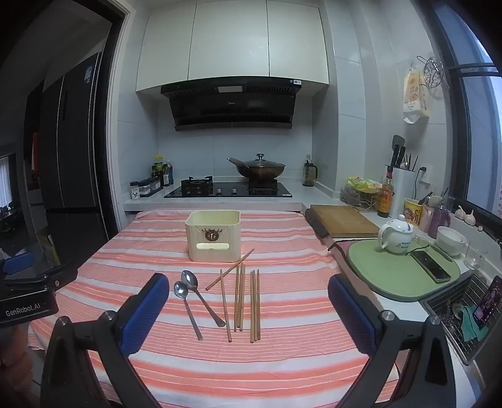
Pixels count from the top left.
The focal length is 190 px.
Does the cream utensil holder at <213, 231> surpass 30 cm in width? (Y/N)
N

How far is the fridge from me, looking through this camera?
Roughly 93.1 cm from the viewpoint.

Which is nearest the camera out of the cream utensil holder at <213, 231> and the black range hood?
The cream utensil holder, by the look of it.

